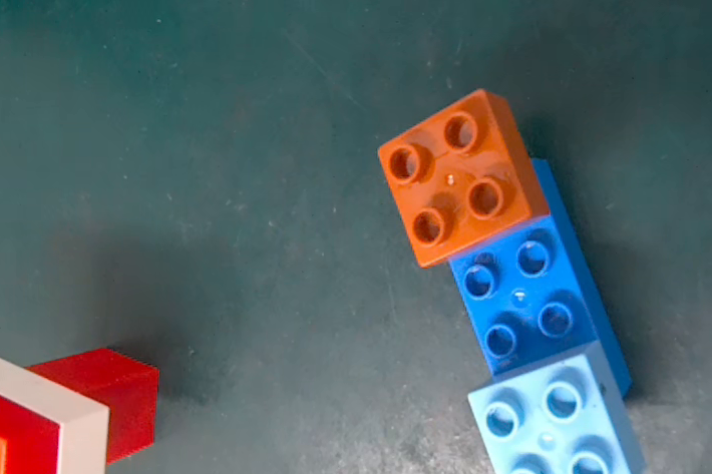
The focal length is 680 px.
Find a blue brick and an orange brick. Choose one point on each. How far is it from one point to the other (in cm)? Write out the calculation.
Blue brick: pixel (559, 436), depth ≈ 16.3 cm
Orange brick: pixel (458, 168), depth ≈ 16.9 cm
Gap in the image plane ≈ 6.5 cm
Depth gap = 16.9 - 16.3 = 0.6 cm
Total distance = √(gap in the image plane² + depth gap²) = √(6.5² + 0.6²) = 6.5 cm
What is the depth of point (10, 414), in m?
0.22
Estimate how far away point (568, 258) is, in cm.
17.7
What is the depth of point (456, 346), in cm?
21.5
